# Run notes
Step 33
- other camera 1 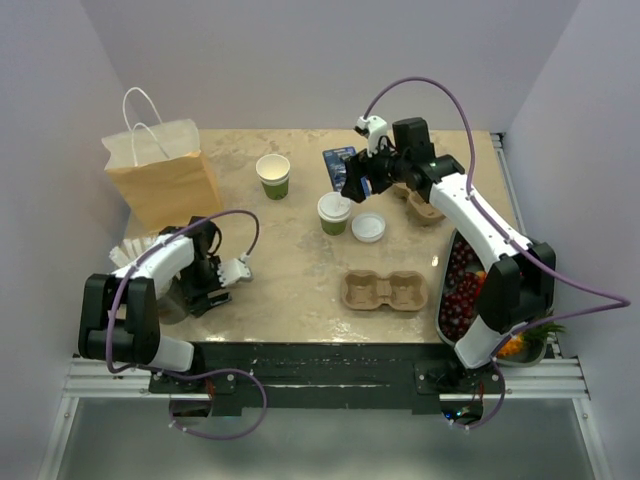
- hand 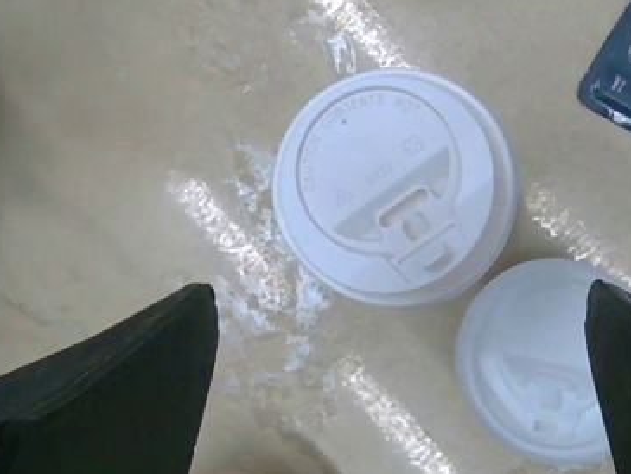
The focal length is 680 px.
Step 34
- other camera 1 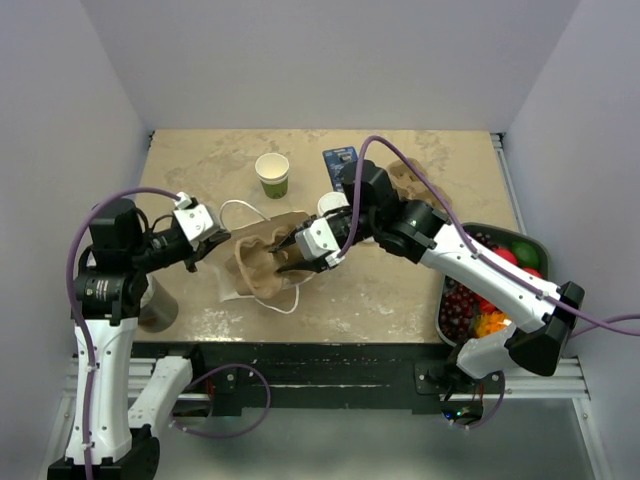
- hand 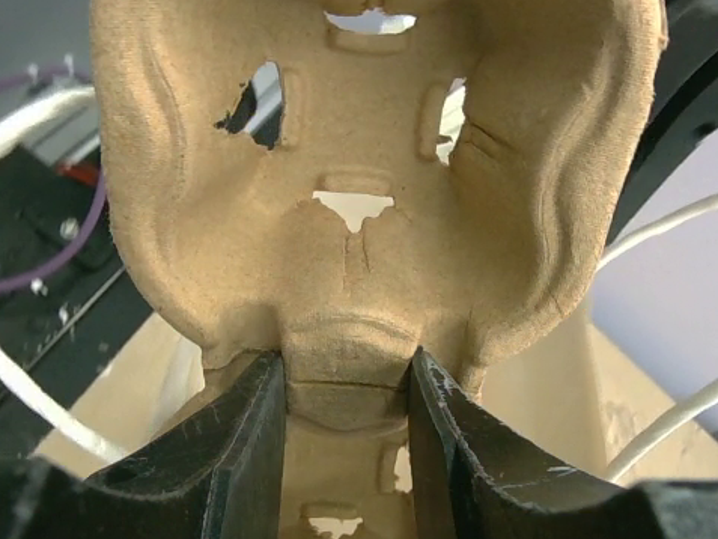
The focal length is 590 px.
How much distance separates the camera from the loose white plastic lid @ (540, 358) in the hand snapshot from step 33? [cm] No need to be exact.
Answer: 31
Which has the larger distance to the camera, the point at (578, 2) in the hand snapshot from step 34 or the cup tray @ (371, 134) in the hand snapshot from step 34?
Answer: cup tray @ (371, 134) in the hand snapshot from step 34
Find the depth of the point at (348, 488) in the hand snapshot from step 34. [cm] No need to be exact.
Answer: 15
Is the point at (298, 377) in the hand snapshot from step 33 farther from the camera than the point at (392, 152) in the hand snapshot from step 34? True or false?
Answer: true
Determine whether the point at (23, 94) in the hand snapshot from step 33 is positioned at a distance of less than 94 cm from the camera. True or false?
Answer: true
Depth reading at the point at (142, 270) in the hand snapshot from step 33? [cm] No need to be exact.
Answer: 41
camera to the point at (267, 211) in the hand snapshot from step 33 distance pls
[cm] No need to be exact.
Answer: 38
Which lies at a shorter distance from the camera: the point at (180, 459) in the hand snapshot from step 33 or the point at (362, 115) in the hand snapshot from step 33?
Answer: point at (180, 459) in the hand snapshot from step 33
